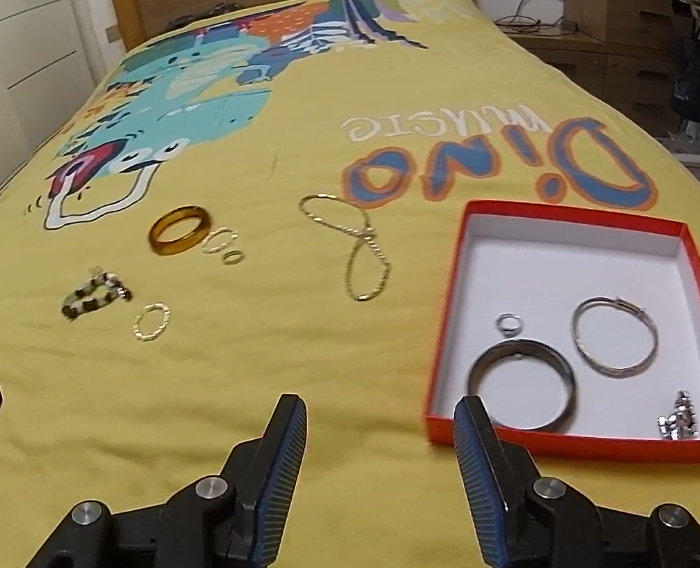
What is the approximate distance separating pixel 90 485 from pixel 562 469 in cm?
32.6

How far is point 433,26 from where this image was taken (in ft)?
3.554

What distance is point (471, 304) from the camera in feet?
1.055

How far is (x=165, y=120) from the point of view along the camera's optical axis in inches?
31.34

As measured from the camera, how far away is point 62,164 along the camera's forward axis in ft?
2.564

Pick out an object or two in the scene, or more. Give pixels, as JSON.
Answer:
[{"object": "dark bangle", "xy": [522, 387]}, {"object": "small silver chain", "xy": [675, 417]}, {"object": "thin bangle", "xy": [614, 337]}, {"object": "small ring", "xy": [506, 323]}]

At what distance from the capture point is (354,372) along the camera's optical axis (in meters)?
0.295

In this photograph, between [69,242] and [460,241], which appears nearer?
[460,241]

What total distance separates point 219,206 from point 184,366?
0.722 ft

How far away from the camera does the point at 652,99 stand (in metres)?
1.378

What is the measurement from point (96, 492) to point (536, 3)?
2174 millimetres

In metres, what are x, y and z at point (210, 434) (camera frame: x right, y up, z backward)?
(-0.097, -0.102, -0.274)

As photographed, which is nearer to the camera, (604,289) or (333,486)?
(333,486)

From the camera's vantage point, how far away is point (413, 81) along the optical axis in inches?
28.82

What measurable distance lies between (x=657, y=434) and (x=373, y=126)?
0.510m

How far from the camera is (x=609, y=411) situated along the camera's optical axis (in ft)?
0.774

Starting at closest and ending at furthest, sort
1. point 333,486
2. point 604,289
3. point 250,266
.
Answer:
point 333,486, point 604,289, point 250,266

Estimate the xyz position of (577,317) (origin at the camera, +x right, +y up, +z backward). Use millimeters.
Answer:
(172, -24, -293)
